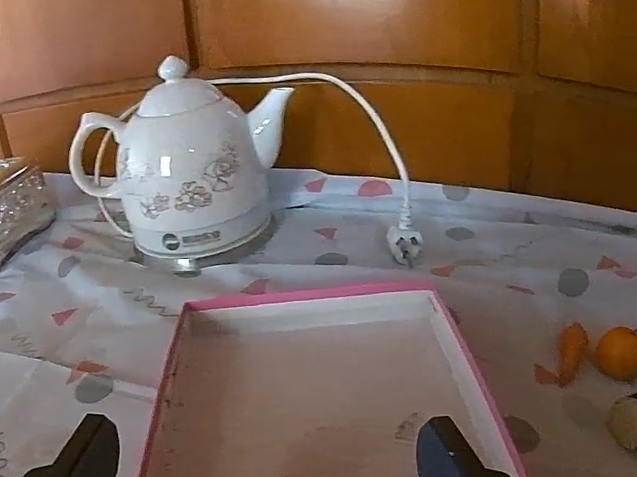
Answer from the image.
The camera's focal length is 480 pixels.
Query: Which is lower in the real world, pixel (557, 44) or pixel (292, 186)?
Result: pixel (292, 186)
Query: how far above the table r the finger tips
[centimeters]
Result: 12.7
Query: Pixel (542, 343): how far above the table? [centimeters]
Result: 0.0
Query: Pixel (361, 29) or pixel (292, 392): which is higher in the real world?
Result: pixel (361, 29)
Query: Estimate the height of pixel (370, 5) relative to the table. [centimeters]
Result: 22.5
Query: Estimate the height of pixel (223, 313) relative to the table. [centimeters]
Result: 1.9
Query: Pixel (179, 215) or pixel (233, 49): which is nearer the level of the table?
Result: pixel (179, 215)
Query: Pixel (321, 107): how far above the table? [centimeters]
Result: 10.7
